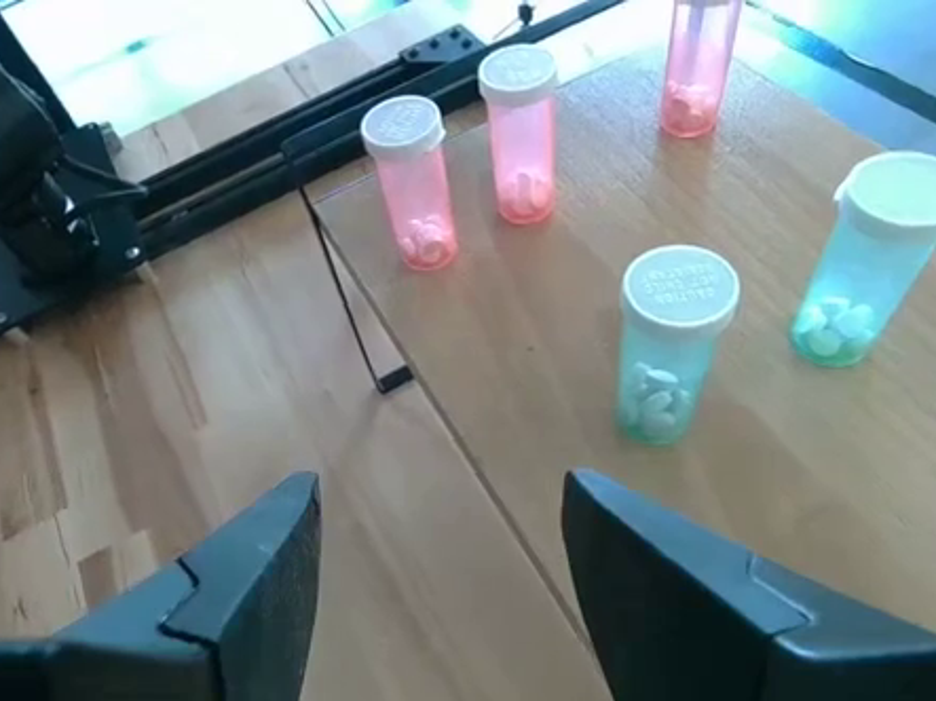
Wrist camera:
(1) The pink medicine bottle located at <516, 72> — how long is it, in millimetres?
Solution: 65 mm
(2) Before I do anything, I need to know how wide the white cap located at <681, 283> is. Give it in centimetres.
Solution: 2.6 cm
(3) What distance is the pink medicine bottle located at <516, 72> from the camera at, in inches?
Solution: 8.9 in
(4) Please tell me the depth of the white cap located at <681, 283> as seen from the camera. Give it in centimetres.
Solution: 16.6 cm
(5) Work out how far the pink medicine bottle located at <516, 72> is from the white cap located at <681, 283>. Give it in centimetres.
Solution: 10.4 cm
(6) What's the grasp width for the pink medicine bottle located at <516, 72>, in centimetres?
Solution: 2.3 cm
